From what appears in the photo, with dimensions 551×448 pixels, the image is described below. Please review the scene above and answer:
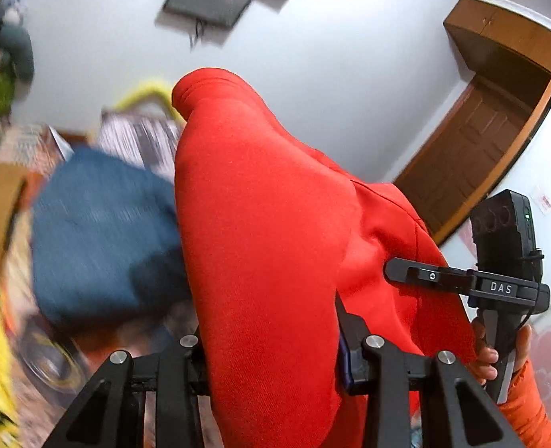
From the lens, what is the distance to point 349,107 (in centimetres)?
150.6

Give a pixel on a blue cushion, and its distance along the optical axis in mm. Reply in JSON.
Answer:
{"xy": [103, 235], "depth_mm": 220}

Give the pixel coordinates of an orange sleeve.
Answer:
(534, 418)

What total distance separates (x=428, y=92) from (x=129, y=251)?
2.229m

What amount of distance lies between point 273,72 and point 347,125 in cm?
68.9

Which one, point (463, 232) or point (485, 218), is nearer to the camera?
point (485, 218)

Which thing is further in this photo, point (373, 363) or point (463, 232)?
point (463, 232)

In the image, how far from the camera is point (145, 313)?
22.8 centimetres

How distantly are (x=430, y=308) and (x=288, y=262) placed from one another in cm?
14.9

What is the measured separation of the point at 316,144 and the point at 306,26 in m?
0.852

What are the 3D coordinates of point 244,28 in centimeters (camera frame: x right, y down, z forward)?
(-17.0, -101.5, 96.6)

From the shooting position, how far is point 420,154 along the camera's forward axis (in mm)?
1898

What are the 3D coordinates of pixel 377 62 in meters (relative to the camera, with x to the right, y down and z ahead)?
(0.670, -1.088, 1.278)

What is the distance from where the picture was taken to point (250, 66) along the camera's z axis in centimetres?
114.7

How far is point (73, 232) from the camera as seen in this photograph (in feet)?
0.629

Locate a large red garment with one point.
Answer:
(266, 230)

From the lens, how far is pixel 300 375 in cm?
6.5

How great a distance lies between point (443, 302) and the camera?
0.152m

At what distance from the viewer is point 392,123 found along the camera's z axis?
1696 millimetres

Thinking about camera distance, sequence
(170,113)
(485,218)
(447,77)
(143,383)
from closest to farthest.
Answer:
(143,383) < (485,218) < (170,113) < (447,77)
